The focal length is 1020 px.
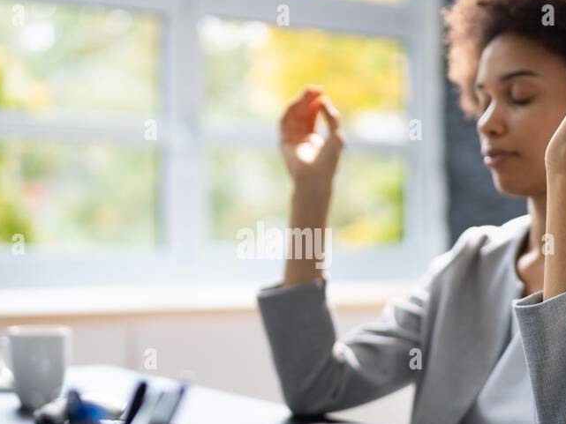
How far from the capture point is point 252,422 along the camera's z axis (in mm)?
1391

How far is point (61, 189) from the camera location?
358 cm

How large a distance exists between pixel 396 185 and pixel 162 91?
1.10 m

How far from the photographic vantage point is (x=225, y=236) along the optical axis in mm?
3896

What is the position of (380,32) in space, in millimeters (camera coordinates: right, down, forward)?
(396, -731, 4221)

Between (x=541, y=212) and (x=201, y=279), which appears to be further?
(x=201, y=279)

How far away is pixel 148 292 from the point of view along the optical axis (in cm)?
353

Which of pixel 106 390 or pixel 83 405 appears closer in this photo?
pixel 83 405

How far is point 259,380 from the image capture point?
310cm

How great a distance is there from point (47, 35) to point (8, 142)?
397mm

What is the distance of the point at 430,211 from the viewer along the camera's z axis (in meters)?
4.26

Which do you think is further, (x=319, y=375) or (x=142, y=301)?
(x=142, y=301)

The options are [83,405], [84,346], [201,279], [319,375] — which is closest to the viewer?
[83,405]

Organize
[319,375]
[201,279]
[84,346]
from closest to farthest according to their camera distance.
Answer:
[319,375] → [84,346] → [201,279]

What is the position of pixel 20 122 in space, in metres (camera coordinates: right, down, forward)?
(-0.88, -0.30, 3.47)

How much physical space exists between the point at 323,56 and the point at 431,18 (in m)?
0.52

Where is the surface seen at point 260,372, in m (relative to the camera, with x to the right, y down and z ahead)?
(-0.07, 0.49, 3.11)

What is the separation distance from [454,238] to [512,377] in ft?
9.34

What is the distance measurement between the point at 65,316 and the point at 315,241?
52.7 inches

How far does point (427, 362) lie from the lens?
1589 millimetres

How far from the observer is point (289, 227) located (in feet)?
5.54

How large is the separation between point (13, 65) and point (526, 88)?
2.33 meters

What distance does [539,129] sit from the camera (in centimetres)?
155
